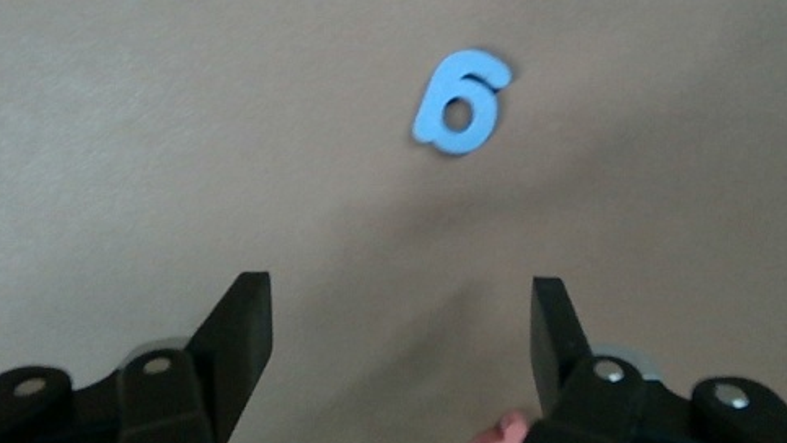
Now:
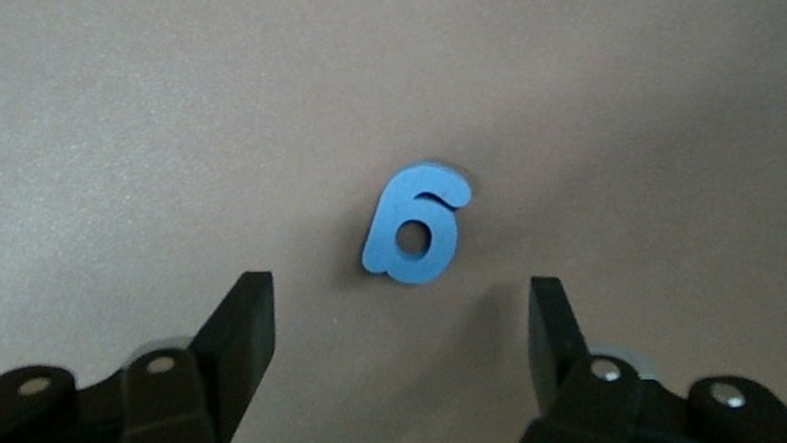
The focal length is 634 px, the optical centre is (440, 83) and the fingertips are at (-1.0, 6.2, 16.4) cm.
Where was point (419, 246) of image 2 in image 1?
[463, 120]
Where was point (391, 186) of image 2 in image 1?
[442, 67]
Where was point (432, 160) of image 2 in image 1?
[478, 47]
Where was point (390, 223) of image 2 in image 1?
[438, 100]
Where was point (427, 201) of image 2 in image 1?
[472, 81]
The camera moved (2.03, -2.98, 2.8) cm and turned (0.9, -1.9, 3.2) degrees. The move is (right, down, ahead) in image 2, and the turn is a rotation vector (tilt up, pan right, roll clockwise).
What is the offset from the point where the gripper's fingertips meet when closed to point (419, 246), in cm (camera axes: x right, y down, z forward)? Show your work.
Match in image 1: (463, 120)
Lens distortion: small
Without the rotation = (463, 120) rotated by (-0.9, 1.9, -3.2) degrees = (486, 128)
Disparity in y = 128 - 246 = -118 px
Pixels from centre = 128 - 83 = 45 px
Depth = (focal length · move down - pixels from centre · move ahead) / disparity = (634 · (-2.98) - 45 · 2.8) / (-118) = (-1889.32 - 126) / (-118) = -2015.32 / (-118) = 17.1 cm
Right of the camera = (x - centre x) · depth / focal length = (419 - 440) · 17.1 / 634 = -0.6 cm
Down from the camera = (y - centre y) · depth / focal length = (246 - 83) · 17.1 / 634 = 4.4 cm
Offset = (right, down, depth) - fingertips = (-0.6, 4.4, 17.1) - (-1.0, 6.2, 16.4) = (0.4, -1.8, 0.7) cm
Between the fingers? maybe
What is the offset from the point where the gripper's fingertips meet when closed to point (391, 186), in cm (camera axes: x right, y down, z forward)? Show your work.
Match in image 1: (442, 67)
Lens distortion: small
Without the rotation = (442, 67) rotated by (-0.9, 1.9, -3.2) degrees = (462, 76)
Disparity in y = 76 - 186 = -110 px
Pixels from centre = 76 - 83 = -7 px
Depth = (focal length · move down - pixels from centre · move ahead) / disparity = (634 · (-2.98) - (-7) · 2.8) / (-110) = (-1889.32 - (-19.6)) / (-110) = -1869.72 / (-110) = 17.0 cm
Right of the camera = (x - centre x) · depth / focal length = (391 - 440) · 17.0 / 634 = -1.3 cm
Down from the camera = (y - centre y) · depth / focal length = (186 - 83) · 17.0 / 634 = 2.8 cm
Offset = (right, down, depth) - fingertips = (-1.3, 2.8, 17.0) - (-1.0, 6.2, 16.4) = (-0.3, -3.4, 0.6) cm
Between the fingers? no
